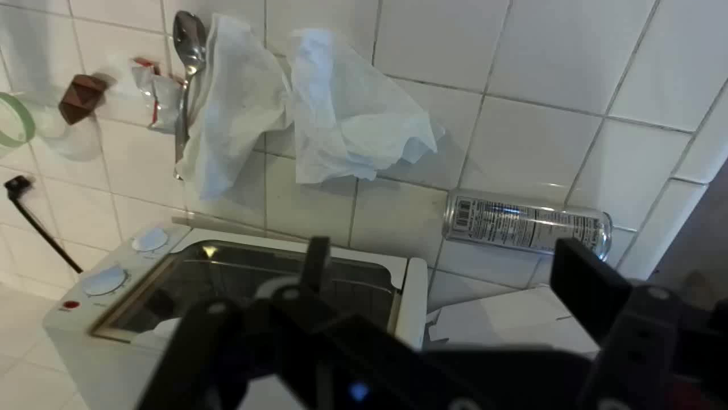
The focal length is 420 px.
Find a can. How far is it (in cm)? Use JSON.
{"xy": [525, 224], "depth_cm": 42.9}
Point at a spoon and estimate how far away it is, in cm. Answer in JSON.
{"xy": [185, 85], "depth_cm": 46.0}
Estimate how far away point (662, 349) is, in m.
0.087
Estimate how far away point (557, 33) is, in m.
0.374
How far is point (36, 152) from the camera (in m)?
0.571
